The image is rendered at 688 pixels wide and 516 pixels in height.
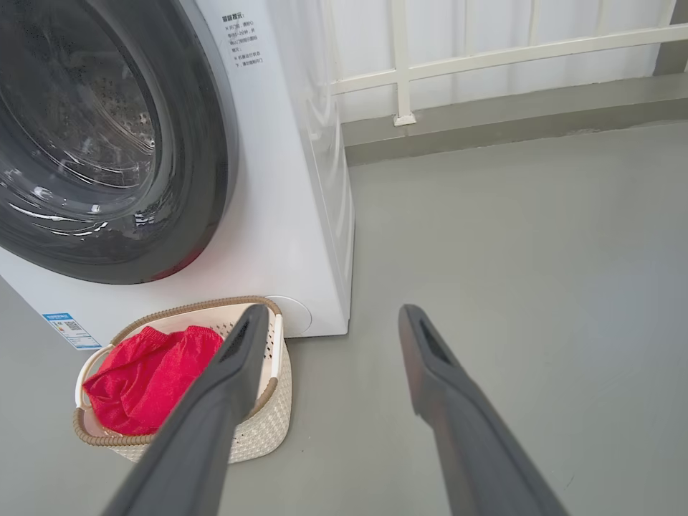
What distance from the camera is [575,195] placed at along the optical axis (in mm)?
938

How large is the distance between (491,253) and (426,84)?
86.3cm

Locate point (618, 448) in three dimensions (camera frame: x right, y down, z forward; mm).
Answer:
(364, 253, 457)

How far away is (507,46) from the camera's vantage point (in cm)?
125.2

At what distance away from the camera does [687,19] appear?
1.147m

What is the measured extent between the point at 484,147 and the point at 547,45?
36.6 cm

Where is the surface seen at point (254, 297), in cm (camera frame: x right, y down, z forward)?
(-15.3, 6.7, 58.4)

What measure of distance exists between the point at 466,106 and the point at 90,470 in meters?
1.528

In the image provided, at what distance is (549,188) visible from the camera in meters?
0.983

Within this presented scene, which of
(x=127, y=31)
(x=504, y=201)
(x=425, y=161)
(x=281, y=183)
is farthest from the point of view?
(x=425, y=161)

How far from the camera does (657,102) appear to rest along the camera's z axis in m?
1.142

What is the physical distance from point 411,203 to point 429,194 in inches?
2.66

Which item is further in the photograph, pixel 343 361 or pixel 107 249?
pixel 343 361

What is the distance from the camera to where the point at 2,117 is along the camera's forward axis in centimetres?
48.4

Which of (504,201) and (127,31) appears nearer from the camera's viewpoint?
(127,31)

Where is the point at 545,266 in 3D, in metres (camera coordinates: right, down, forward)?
(0.414, 0.019, 0.751)

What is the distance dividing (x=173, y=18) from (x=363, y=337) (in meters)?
0.545

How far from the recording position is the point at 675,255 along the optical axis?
716 mm

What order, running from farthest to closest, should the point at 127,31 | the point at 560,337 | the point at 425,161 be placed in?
the point at 425,161 > the point at 560,337 > the point at 127,31

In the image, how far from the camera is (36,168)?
517 mm

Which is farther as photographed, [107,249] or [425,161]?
[425,161]

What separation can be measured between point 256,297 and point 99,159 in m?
0.308

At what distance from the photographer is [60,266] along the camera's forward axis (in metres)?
0.523
